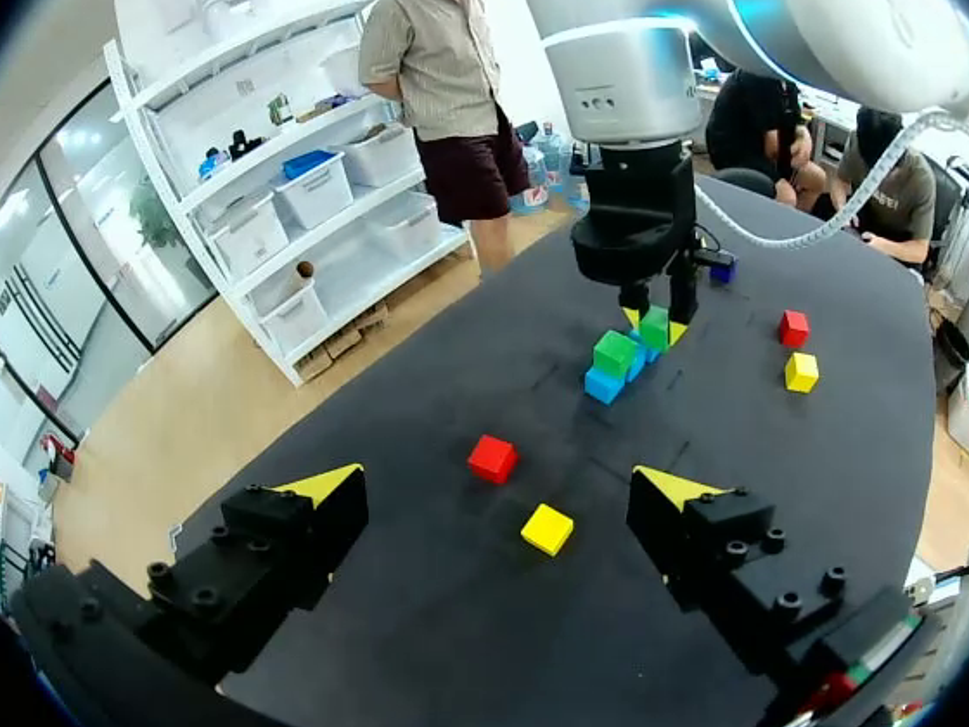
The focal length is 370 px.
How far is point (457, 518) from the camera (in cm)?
29.9
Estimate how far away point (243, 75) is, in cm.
102.4
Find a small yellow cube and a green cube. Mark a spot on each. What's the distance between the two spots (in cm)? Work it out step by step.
Small yellow cube: pixel (545, 530), depth ≈ 25.1 cm
Green cube: pixel (615, 352), depth ≈ 31.9 cm
Gap across the image ≈ 15.2 cm
Depth gap = 31.9 - 25.1 = 6.8 cm
Total distance = √(gap across the image² + depth gap²) = √(15.2² + 6.8²) = 16.7 cm
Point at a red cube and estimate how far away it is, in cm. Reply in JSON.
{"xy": [492, 459], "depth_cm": 30.3}
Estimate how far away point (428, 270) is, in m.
1.900
